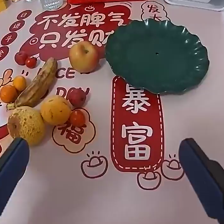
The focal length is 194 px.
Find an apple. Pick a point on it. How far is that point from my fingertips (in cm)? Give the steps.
Where the fingertips would meet: pixel (105, 138), depth ≈ 12.9 cm
Apple: pixel (84, 57), depth ≈ 38.9 cm
Forward = object depth - fingertip depth = 38.9 - 12.9 = 26.0 cm
Right of the fingertips ≈ -4.0 cm
Down from the fingertips ≈ -9.2 cm
Total distance = sqrt(forward^2 + right^2 + down^2) = sqrt(26.0^2 + (-4.0)^2 + (-9.2)^2) = 27.9 cm
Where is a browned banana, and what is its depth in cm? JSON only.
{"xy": [37, 84], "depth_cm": 37.4}
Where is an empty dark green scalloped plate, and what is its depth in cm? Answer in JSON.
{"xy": [155, 55], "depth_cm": 43.4}
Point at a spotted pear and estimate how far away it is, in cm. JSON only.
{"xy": [26, 125], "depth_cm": 29.4}
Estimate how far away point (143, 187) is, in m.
0.272
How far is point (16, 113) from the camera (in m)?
0.302
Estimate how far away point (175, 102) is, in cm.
36.5
